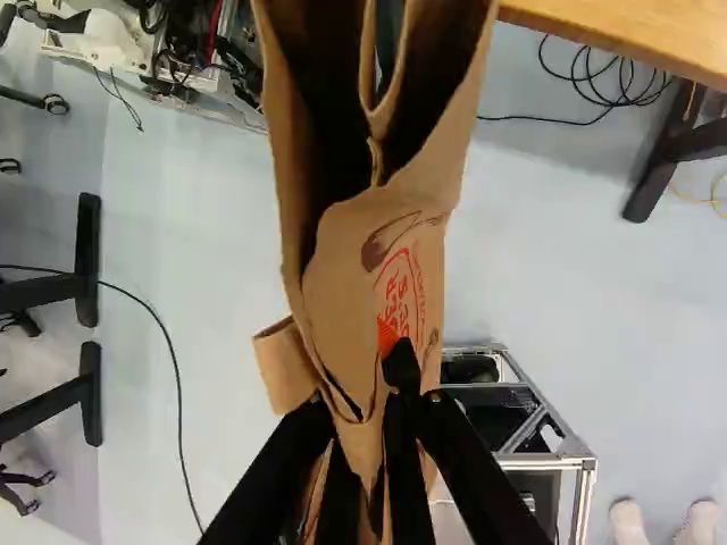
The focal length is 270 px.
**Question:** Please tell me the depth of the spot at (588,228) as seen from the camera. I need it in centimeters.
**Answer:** Around 90.3 centimeters.

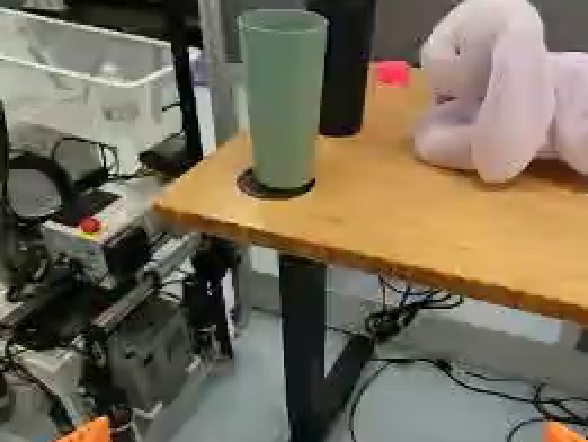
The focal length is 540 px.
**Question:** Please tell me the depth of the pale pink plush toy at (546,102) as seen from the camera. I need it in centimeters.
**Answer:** Around 57.9 centimeters.

